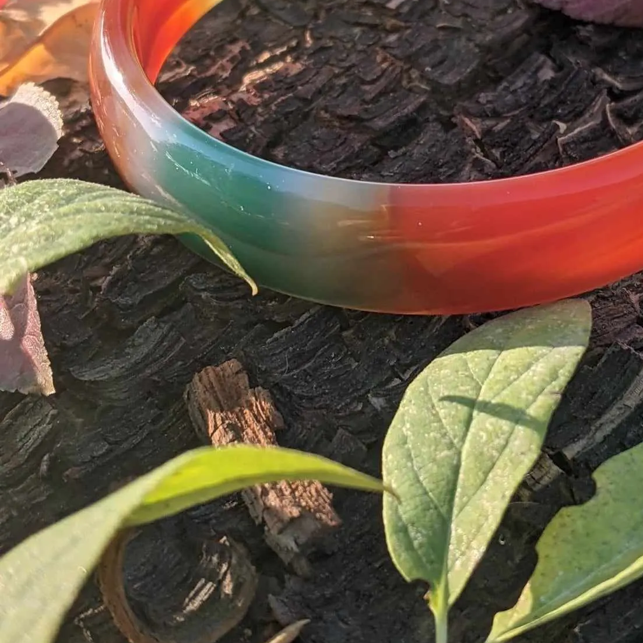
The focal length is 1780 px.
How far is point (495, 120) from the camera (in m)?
0.20
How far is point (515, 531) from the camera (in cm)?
16.2
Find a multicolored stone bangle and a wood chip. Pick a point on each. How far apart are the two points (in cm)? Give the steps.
Multicolored stone bangle: at (453, 218), depth ≈ 17.2 cm
Wood chip: at (259, 427), depth ≈ 16.7 cm
Offset in the image plane ≈ 2.7 cm
Depth offset = 17.2 - 16.7 = 0.5 cm
Distance = sqrt(offset in the image plane^2 + depth offset^2) = sqrt(2.7^2 + 0.5^2) = 2.7 cm
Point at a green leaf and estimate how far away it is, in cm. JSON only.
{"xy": [471, 443], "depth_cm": 15.7}
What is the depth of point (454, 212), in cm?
17.2
